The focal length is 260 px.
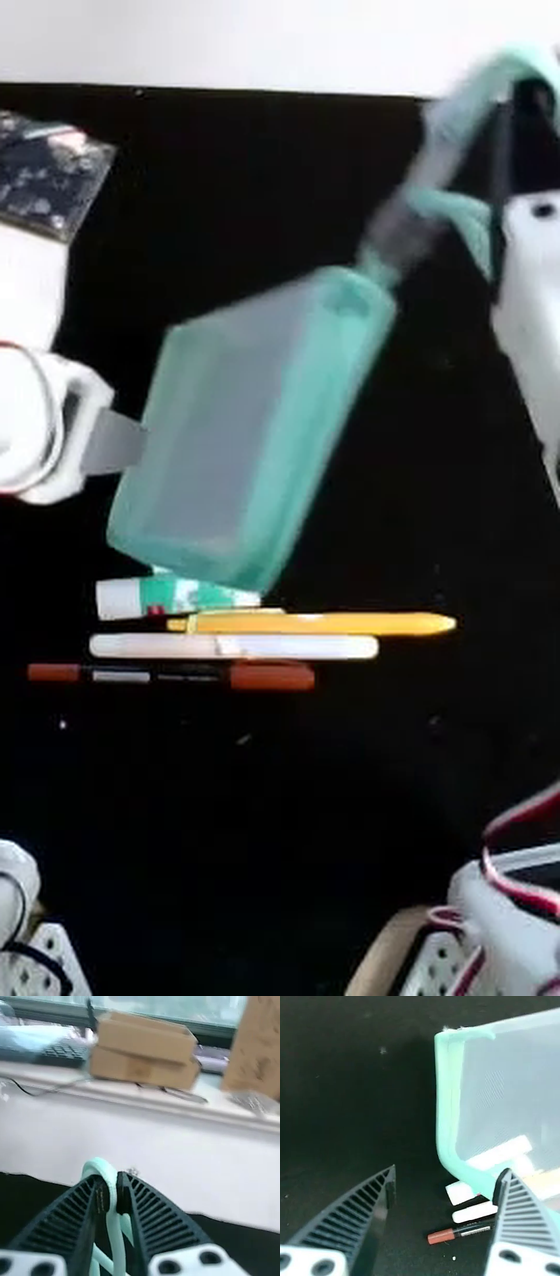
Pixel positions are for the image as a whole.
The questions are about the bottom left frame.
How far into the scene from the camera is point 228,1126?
46.9 cm

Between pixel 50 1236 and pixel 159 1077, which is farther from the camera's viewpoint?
pixel 159 1077

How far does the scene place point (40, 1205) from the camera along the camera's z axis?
0.558 meters

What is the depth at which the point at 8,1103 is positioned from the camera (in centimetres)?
52.3

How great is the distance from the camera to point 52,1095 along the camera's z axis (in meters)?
0.492

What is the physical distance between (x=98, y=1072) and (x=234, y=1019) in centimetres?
51.5

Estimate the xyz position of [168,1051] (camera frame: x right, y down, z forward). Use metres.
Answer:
(0.046, -0.135, 0.420)

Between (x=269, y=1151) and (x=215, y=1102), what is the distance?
0.137m

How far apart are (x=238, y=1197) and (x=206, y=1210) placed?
0.241 feet

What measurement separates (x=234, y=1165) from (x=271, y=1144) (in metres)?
0.075

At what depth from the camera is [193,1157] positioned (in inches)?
20.35

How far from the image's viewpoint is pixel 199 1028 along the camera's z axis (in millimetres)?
770

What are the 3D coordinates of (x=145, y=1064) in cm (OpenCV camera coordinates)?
(0.9, -12.0, 43.7)

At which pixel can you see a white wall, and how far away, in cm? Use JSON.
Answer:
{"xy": [221, 1164], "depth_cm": 51.5}

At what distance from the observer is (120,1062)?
1.432 feet

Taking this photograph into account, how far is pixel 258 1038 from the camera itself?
1.440 feet

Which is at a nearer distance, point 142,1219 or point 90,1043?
point 142,1219
